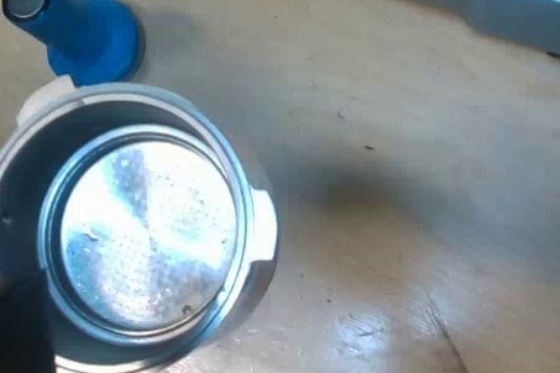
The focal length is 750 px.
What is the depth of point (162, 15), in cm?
39.8
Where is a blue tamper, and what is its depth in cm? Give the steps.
Location: (92, 36)
Endpoints: (4, 12), (140, 55)
Apparent size = sqrt((140 - 4)^2 + (55 - 12)^2) = 143 px
Actual size ≈ 7.2 cm
Depth = focal length * actual size / apparent size = 750 * 7.2 / 143 = 37.8 cm
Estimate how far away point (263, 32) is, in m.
0.382
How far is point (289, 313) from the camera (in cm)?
35.0
